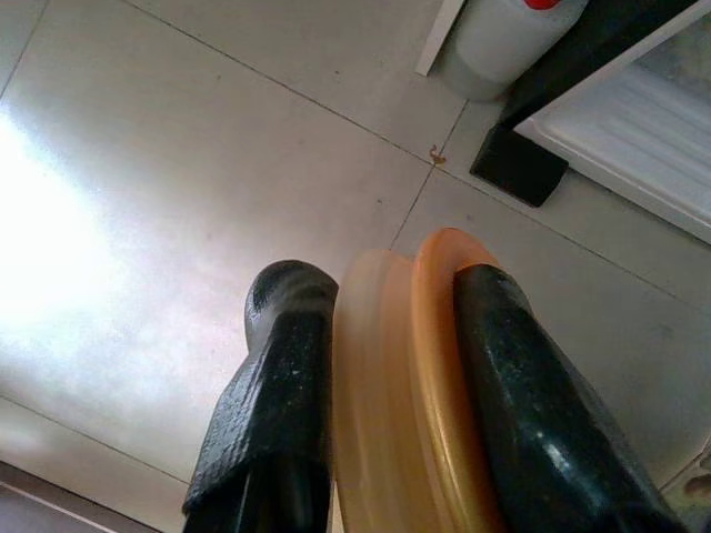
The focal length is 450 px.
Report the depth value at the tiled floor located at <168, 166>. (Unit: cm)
Somewhere near 69.2 cm.

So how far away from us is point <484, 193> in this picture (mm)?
Roughly 688 mm from the viewpoint.

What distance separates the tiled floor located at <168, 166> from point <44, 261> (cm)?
My estimate is 24.6 cm.

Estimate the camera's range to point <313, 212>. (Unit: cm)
68.1 cm, roughly.

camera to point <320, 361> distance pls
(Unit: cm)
Roughly 6.8 cm from the viewpoint.

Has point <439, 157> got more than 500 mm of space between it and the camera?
Yes.

